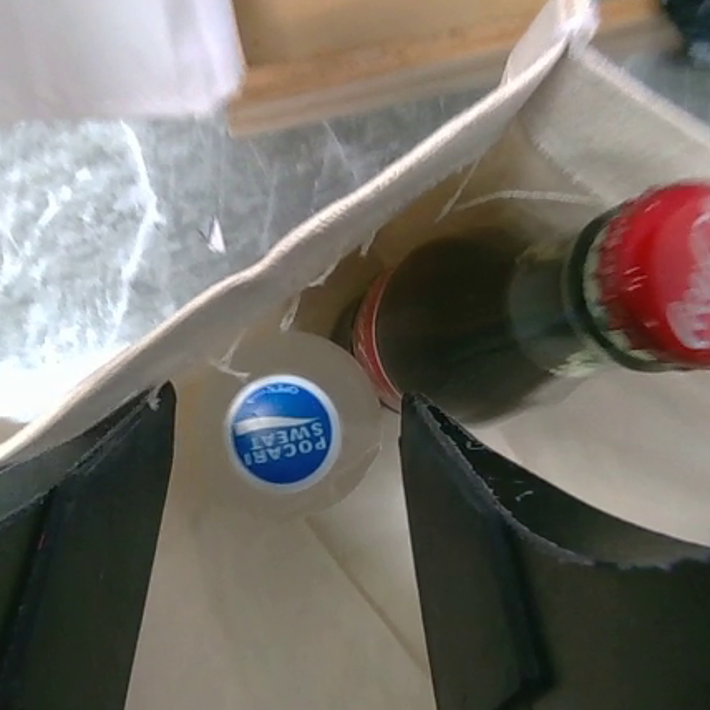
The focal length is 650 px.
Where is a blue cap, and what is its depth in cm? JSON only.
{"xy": [284, 423], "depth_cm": 16.5}
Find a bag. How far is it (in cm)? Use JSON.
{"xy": [279, 621], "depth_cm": 26.8}
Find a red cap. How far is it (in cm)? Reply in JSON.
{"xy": [697, 269], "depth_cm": 9.0}
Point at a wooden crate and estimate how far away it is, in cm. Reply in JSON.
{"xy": [360, 17], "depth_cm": 38.2}
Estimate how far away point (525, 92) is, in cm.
12.2
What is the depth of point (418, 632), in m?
0.36
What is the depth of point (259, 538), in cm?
29.4
